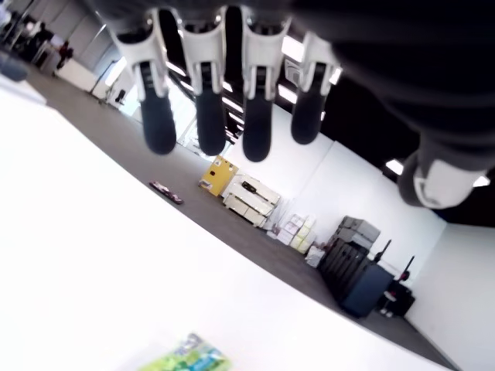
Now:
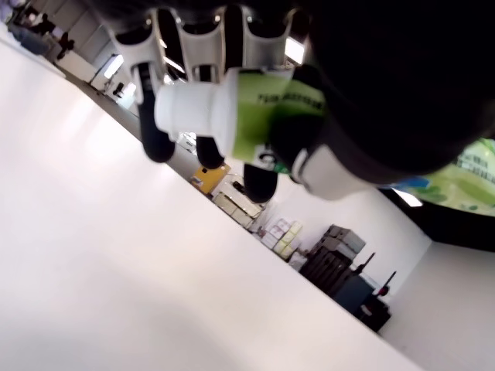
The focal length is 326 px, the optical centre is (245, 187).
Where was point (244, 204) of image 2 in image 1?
[255, 203]
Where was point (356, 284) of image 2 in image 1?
[375, 272]
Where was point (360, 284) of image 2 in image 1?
[380, 272]
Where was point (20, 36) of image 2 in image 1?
out of view
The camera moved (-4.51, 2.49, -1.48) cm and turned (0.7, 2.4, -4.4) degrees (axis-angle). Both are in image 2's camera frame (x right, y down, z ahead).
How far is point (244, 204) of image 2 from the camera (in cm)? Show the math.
Match in image 1: (255, 203)
Lens distortion: small
Without the rotation = (255, 203) rotated by (-0.7, -2.4, 4.4) degrees = (240, 207)
Parallax in x = 240 − 244 = -4 px, too small to triangulate
Depth ≈ 588.3 cm
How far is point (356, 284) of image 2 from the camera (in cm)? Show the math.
Match in image 1: (375, 272)
Lens distortion: too large to triangulate
Depth ≈ 401.0 cm
